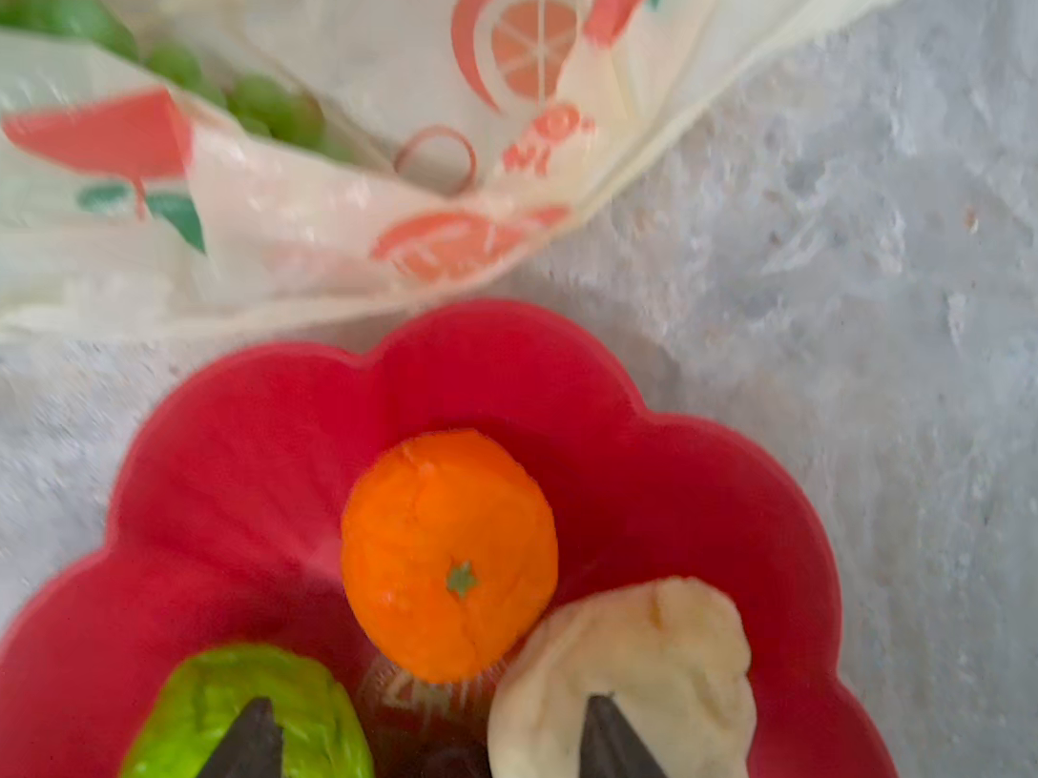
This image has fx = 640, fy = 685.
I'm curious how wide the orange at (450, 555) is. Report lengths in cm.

6.2 cm

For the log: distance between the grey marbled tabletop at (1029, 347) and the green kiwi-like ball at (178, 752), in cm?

33.7 cm

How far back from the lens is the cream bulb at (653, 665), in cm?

16.6 cm

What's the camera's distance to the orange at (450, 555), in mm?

176 mm

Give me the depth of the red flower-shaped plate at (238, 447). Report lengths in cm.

19.5 cm

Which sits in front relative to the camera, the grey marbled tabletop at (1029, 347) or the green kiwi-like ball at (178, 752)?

the green kiwi-like ball

